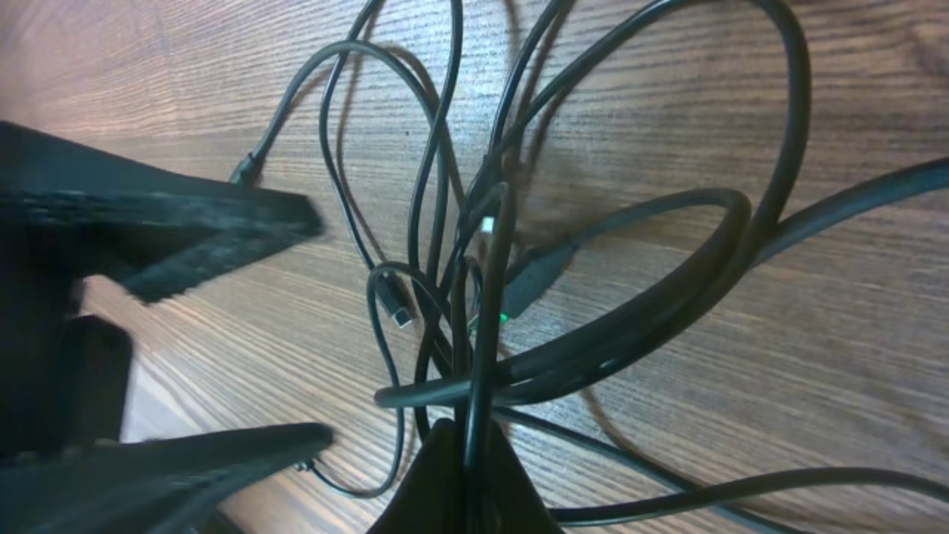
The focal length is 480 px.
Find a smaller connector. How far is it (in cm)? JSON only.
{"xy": [390, 289], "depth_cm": 21.8}
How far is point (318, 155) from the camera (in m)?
0.232
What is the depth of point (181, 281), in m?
0.150
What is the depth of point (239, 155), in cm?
27.8
